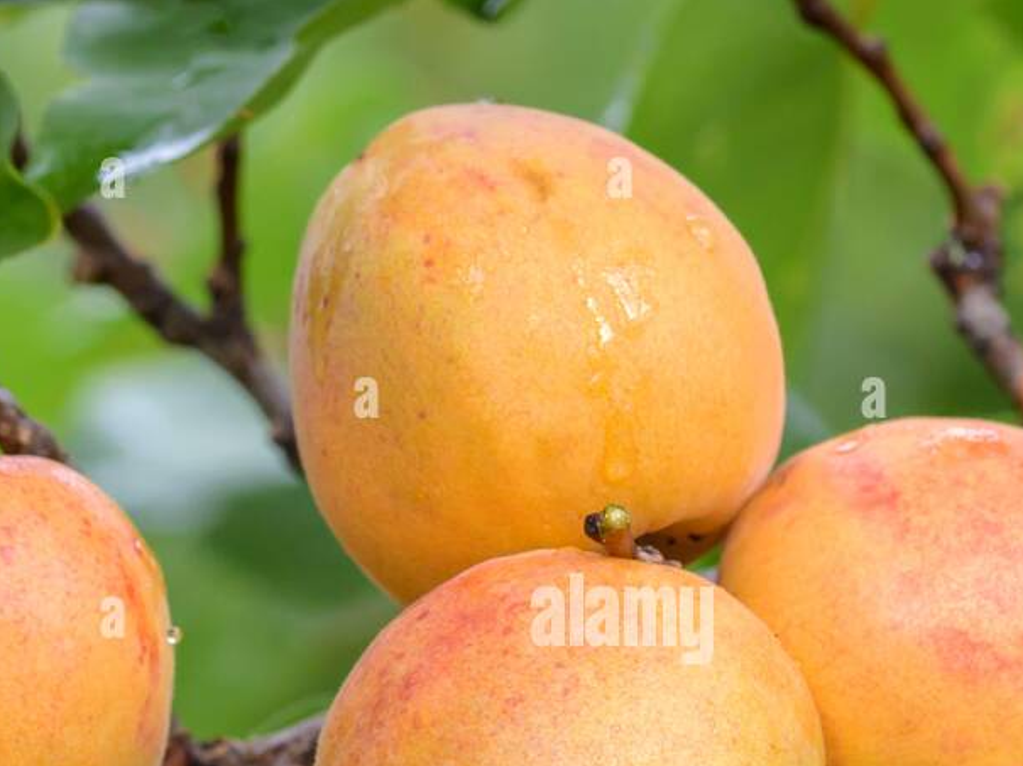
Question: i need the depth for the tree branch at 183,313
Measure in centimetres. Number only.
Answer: 38.5

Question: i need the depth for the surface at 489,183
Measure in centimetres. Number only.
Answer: 30.5

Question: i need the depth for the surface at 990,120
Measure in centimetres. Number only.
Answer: 50.3

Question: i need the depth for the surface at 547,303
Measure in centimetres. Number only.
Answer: 30.1

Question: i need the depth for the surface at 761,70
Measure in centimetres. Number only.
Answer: 44.2

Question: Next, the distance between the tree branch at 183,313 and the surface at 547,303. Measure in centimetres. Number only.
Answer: 9.5

